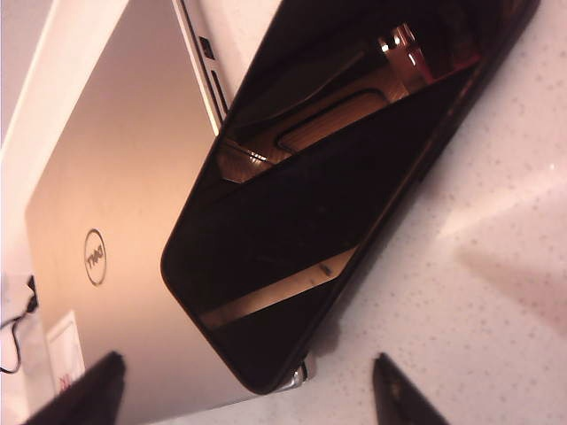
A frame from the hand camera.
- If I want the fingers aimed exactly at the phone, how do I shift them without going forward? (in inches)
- Jog 1.0 inches to the right and 0.8 inches up.
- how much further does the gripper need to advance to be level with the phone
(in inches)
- 2.4 inches ahead.
